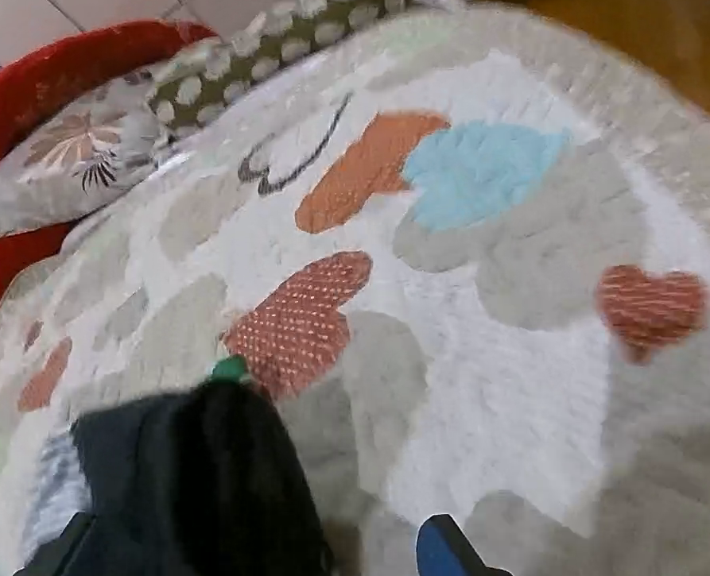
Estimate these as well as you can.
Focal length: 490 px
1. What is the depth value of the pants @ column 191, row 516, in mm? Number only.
130
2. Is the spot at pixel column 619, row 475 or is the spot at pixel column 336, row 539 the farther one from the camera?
spot at pixel column 336, row 539
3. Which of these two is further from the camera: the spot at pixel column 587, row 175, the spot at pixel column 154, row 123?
spot at pixel column 154, row 123
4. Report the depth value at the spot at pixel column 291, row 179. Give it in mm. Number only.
361
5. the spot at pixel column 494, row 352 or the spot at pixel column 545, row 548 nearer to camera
spot at pixel column 545, row 548
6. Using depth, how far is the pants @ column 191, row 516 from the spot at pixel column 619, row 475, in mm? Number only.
132
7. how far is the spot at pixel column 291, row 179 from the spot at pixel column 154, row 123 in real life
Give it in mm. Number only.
504
